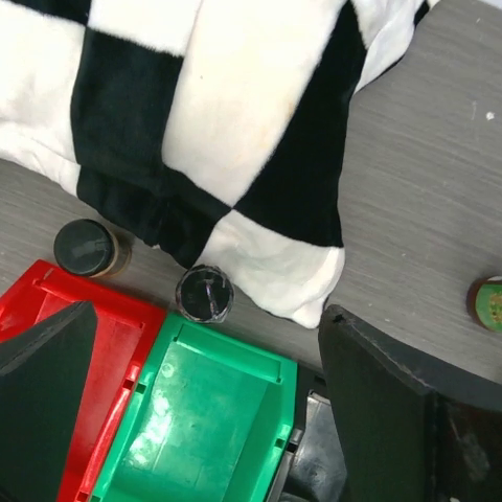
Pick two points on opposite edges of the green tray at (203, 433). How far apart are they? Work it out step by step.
Real size ≈ 11.9 cm
Edge pixels: (129, 406), (276, 464)
Size in pixels = √((276 - 129)² + (464 - 406)²) = 158 px
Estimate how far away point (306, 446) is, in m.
0.41
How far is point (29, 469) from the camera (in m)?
0.10
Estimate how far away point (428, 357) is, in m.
0.10
